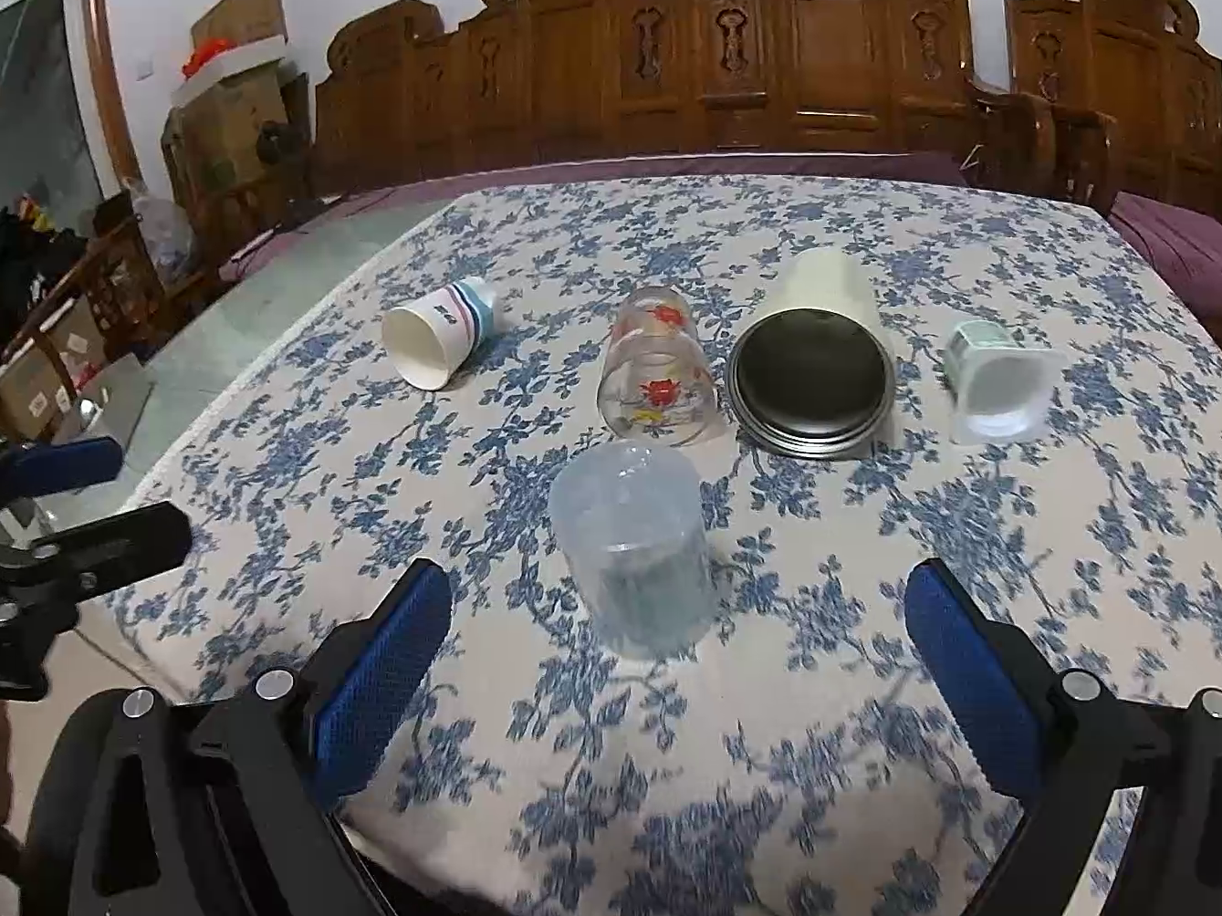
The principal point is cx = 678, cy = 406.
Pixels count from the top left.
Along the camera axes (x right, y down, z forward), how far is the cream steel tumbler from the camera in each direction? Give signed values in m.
0.078, -0.025, 0.313

